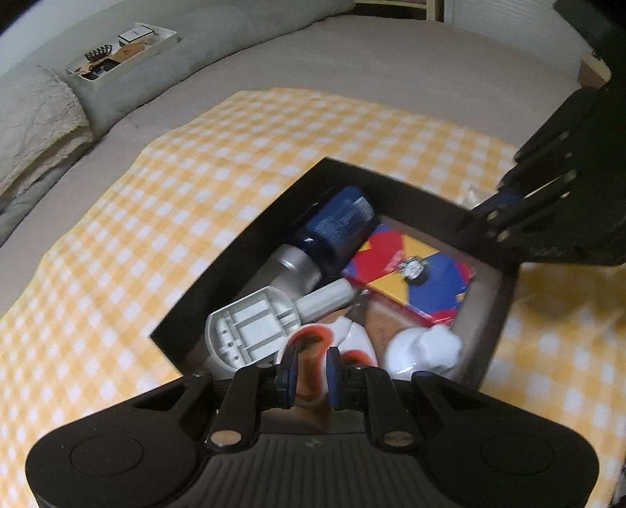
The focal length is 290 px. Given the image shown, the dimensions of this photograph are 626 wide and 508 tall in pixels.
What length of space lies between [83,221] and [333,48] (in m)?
0.744

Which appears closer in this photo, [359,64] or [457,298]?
[457,298]

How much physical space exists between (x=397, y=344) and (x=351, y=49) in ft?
2.614

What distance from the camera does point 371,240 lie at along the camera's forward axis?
208mm

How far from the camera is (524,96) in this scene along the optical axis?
406 mm

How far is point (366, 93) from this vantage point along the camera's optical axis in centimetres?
43.4

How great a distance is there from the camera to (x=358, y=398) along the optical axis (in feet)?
0.294

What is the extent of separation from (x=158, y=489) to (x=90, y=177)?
62.0 cm

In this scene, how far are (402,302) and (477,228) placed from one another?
0.238ft

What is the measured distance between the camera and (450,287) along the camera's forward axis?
0.597ft

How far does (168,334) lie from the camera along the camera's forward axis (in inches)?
6.53

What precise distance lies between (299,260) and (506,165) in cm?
30.0

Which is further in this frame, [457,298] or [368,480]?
[457,298]

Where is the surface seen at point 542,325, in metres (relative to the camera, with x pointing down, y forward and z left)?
(0.038, 0.182, -0.190)

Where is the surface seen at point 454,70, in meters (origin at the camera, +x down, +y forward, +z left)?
(-0.482, 0.485, -0.330)

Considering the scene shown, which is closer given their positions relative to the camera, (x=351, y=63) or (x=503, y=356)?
(x=503, y=356)

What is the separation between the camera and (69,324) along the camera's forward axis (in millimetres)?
244

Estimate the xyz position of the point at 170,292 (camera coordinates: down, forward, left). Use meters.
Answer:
(0.011, 0.245, 0.128)

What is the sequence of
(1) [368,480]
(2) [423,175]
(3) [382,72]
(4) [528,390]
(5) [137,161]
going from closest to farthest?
(1) [368,480] < (4) [528,390] < (2) [423,175] < (5) [137,161] < (3) [382,72]

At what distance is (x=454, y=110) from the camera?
0.383m

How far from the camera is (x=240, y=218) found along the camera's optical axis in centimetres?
27.7

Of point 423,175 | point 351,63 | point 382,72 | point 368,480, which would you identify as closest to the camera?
point 368,480

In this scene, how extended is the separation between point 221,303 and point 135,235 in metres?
0.190
